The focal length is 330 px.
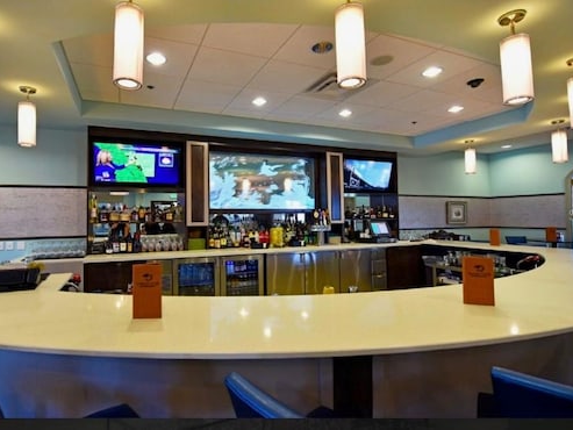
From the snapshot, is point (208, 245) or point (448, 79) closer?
point (448, 79)

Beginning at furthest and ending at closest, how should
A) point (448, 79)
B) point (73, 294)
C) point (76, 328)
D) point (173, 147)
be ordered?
point (173, 147) > point (448, 79) > point (73, 294) > point (76, 328)

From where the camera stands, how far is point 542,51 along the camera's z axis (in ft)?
8.89

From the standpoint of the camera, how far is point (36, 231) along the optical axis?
3.92 meters

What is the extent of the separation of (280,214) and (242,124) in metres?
1.59

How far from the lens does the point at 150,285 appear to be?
4.76 feet

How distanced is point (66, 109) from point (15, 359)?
2924 millimetres

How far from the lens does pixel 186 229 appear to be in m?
4.57

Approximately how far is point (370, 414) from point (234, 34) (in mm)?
2571

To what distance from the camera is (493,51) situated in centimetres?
262

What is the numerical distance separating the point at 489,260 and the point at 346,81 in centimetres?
117

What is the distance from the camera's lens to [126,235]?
424 cm

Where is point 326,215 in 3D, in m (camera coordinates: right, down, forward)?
(0.63, 0.01, 5.50)

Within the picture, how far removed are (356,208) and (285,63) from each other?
367 centimetres

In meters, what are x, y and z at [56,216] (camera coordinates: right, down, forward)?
(-2.96, 0.02, 4.02)

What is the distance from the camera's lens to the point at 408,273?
5.68 m

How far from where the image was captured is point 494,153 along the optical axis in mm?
7697

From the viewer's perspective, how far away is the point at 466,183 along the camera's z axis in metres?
7.52

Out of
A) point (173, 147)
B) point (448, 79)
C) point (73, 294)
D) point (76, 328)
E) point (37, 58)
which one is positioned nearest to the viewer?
point (76, 328)

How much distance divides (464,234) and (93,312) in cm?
760

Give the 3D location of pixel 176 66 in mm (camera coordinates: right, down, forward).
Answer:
(-1023, -1366, 2970)

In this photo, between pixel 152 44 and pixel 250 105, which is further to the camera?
pixel 250 105
